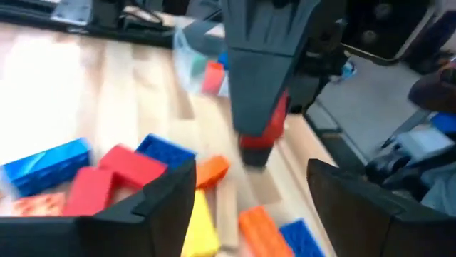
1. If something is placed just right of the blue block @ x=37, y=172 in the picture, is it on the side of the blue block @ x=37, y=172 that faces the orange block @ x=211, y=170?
yes
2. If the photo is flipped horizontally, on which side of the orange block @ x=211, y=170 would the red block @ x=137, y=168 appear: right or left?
right
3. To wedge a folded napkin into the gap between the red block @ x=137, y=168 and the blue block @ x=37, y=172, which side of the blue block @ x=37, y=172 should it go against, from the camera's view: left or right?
right
